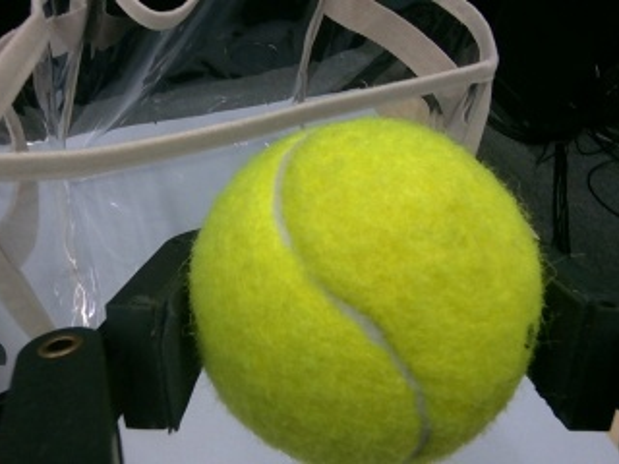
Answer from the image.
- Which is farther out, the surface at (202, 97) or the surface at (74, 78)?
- the surface at (202, 97)
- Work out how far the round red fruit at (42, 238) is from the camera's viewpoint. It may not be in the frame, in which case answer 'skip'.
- skip
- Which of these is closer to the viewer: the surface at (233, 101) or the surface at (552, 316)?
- the surface at (552, 316)
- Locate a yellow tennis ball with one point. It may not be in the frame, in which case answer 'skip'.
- (368, 290)
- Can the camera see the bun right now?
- no
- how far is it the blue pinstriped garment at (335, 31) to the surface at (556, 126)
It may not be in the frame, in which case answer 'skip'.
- skip
